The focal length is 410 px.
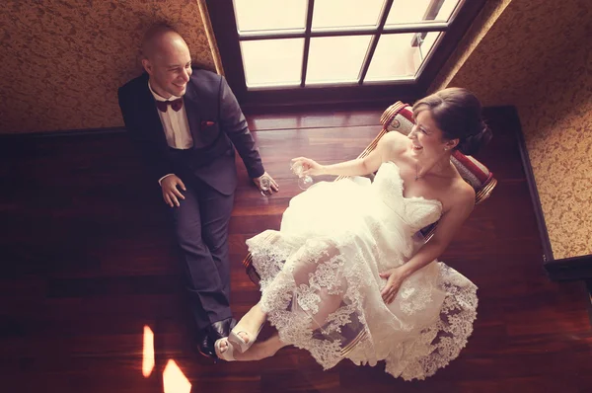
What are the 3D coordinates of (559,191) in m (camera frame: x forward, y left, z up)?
(2.41, -1.57, 0.03)

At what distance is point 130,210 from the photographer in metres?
2.49

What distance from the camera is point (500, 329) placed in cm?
228

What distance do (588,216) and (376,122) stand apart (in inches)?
52.2

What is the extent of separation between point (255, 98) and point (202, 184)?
0.76m

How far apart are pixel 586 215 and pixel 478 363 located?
39.6 inches

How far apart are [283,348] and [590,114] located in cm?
209

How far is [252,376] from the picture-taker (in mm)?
2121

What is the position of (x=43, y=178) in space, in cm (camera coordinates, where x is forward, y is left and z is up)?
(258, 160, 12)

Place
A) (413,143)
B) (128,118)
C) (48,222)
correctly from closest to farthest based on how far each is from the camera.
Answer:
(413,143) < (128,118) < (48,222)

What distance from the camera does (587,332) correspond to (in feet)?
7.47

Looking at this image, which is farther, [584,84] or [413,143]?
[584,84]

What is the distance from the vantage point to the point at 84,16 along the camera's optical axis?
5.97ft

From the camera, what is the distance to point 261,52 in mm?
2383

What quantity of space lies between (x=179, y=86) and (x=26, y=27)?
0.78 metres

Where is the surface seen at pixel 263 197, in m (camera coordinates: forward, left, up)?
(2.51, 0.20, -0.01)

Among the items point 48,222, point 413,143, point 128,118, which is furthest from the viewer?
point 48,222

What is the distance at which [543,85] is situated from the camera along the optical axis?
2.53 metres

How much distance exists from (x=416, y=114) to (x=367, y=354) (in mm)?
1094

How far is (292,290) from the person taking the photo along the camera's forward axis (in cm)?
171

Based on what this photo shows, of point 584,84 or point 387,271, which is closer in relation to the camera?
point 387,271

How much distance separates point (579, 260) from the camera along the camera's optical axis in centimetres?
225
